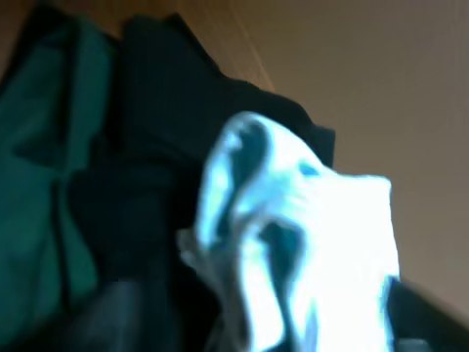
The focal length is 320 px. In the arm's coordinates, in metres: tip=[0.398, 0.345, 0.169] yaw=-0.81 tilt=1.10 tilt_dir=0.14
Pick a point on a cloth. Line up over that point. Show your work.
Cloth: pixel (312, 288)
Going straight down, the gripper lands at: (256, 289)
Error right in the picture ≈ 0.000 m
Error up in the picture ≈ 0.000 m
Picture right, in the arm's axes = (cos(yaw), sin(yaw)) = (cos(-0.81), sin(-0.81)) = (0.689, -0.724)
Picture up, in the arm's axes = (-sin(yaw), cos(yaw)) = (0.724, 0.689)
Move = error right × picture right + error up × picture up = 0.000 × (0.689, -0.724) + 0.000 × (0.724, 0.689) = (0.000, 0.000) m
Target = tip + move = (0.398, 0.345) + (0.000, 0.000) = (0.398, 0.345) m
Length of the move = √(0.000² + 0.000²) = 0.000 m
Lined up to begin with (within 0.02 m)? 0.000 < 0.02, so yes
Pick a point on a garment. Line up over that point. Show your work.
Garment: pixel (177, 101)
Going straight down, the gripper lands at: (256, 289)
Error right in the picture ≈ -0.004 m
Error up in the picture ≈ 0.084 m
Picture right, in the arm's axes = (cos(yaw), sin(yaw)) = (cos(-0.81), sin(-0.81)) = (0.689, -0.724)
Picture up, in the arm's axes = (-sin(yaw), cos(yaw)) = (0.724, 0.689)
Move = error right × picture right + error up × picture up = -0.004 × (0.689, -0.724) + 0.084 × (0.724, 0.689) = (0.058, 0.061) m
Target = tip + move = (0.398, 0.345) + (0.058, 0.061) = (0.456, 0.406) m
Length of the move = √(0.058² + 0.061²) = 0.084 m
Lined up to begin with (within 0.02 m)? 0.084 ≥ 0.02, so no
